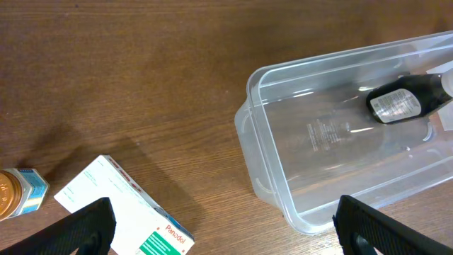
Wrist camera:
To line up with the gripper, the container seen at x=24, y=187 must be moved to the right in this image.
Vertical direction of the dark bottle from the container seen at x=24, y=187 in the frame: up
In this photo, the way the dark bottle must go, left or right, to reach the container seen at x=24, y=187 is left.
